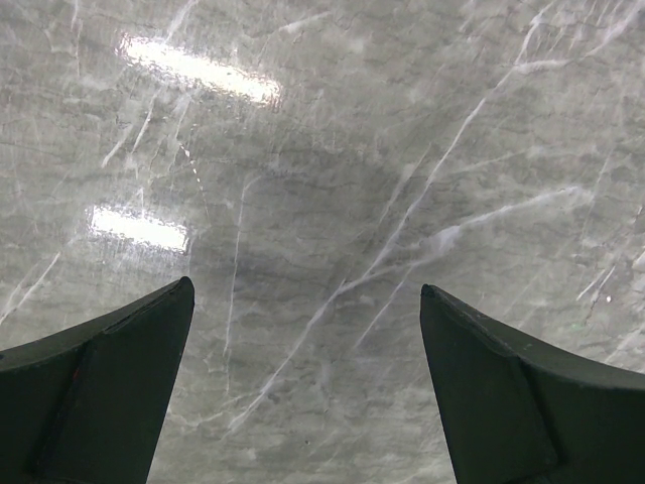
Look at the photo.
[request] Report the depth value at pixel (117, 454). Use centimetres. Answer in a sentence.
[reply] The depth at pixel (117, 454) is 9.6 centimeters.
[request] Report the depth value at pixel (637, 174). Use centimetres. Answer in a sentence.
[reply] The depth at pixel (637, 174) is 22.6 centimeters.
[request] Report the depth value at pixel (467, 24). Use centimetres. Answer in a sentence.
[reply] The depth at pixel (467, 24) is 19.1 centimeters.
[request] Report the depth value at pixel (380, 444). Use centimetres. Answer in a sentence.
[reply] The depth at pixel (380, 444) is 24.9 centimeters.
[request] Report the depth value at pixel (282, 133). Use centimetres. Answer in a sentence.
[reply] The depth at pixel (282, 133) is 19.2 centimeters.
[request] Report the depth value at pixel (198, 431). Use centimetres. Answer in a sentence.
[reply] The depth at pixel (198, 431) is 22.8 centimeters.
[request] what depth is pixel (292, 271) at
Use centimetres. Answer in a sentence.
[reply] The depth of pixel (292, 271) is 21.1 centimeters.
